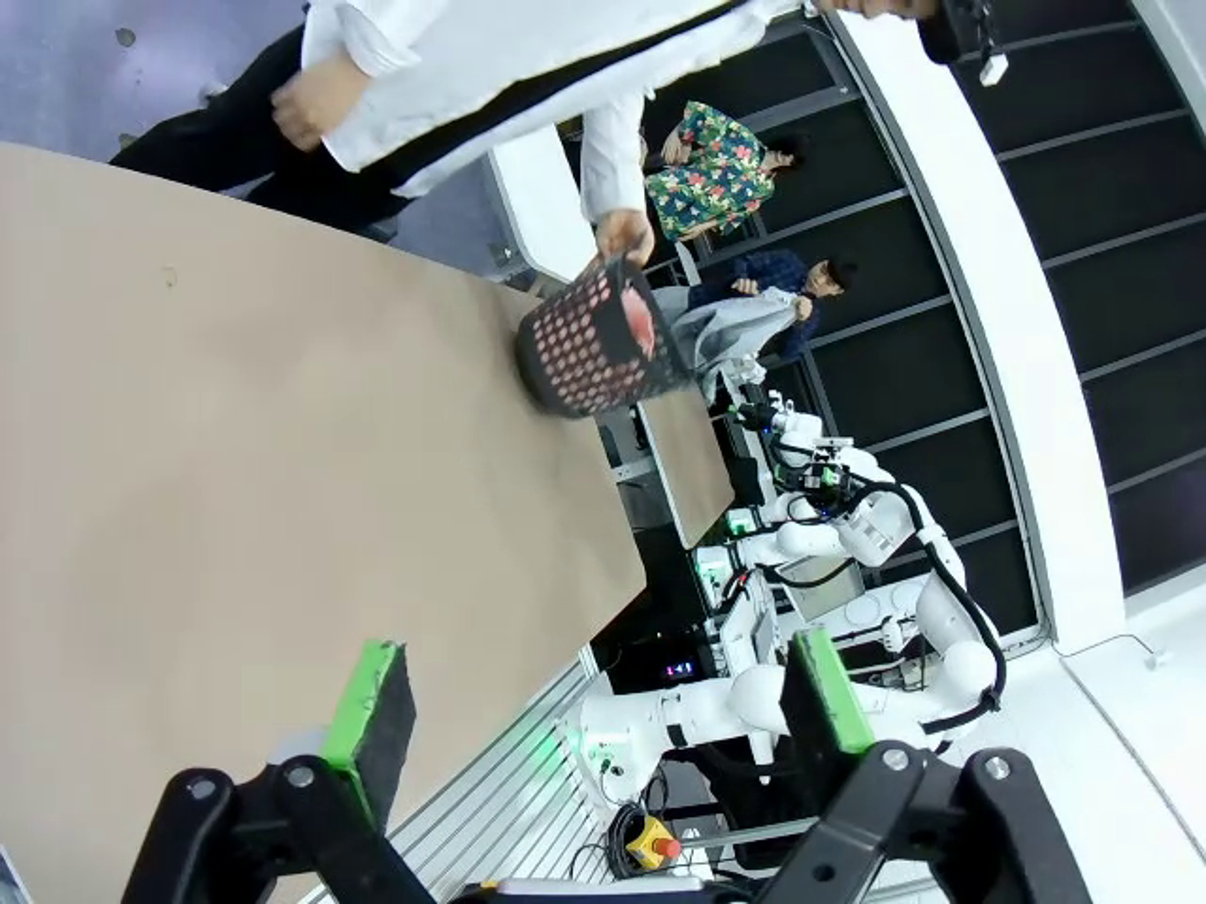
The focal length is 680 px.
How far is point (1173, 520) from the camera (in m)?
3.667
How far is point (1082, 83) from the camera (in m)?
3.477
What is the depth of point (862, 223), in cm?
456.2
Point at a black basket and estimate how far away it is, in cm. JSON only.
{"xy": [588, 362], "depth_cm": 99.1}
